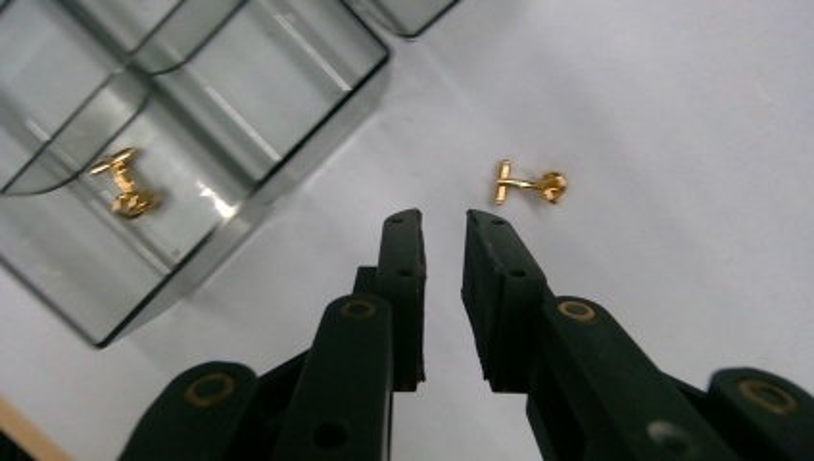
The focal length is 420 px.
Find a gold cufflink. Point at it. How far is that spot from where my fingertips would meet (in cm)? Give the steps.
Where the fingertips would meet: at (439, 254), depth ≈ 11.2 cm
Gold cufflink: at (137, 200), depth ≈ 15.5 cm
Forward = object depth - fingertip depth = 15.5 - 11.2 = 4.3 cm
Right of the fingertips ≈ -10.9 cm
Down from the fingertips ≈ -1.7 cm
Distance = sqrt(forward^2 + right^2 + down^2) = sqrt(4.3^2 + (-10.9)^2 + (-1.7)^2) = 11.8 cm
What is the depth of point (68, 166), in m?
0.156
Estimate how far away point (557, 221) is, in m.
0.167
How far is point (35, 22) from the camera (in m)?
0.150
